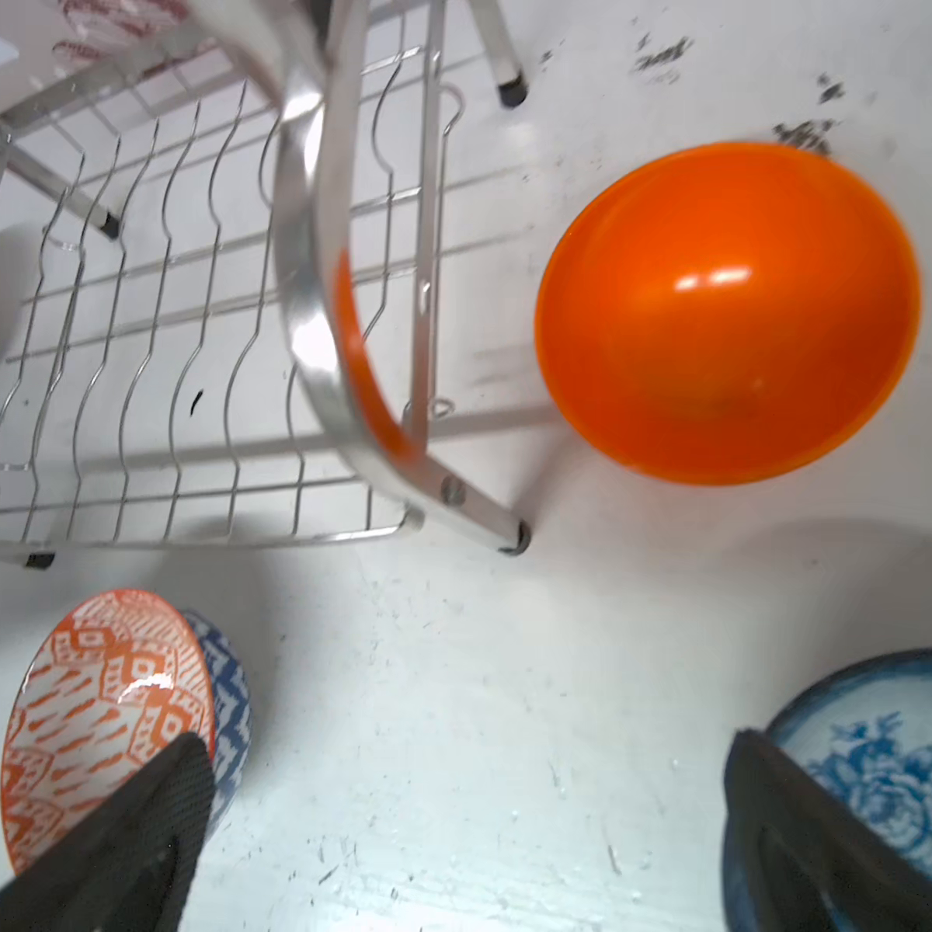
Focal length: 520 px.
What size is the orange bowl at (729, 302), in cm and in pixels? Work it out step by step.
True span ≈ 11.1 cm
Opposite edges: (727, 144), (727, 483)
Apparent span = 483 - 144 = 339 px
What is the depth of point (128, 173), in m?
0.41
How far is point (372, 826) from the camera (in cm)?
22.2
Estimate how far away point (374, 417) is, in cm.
11.9
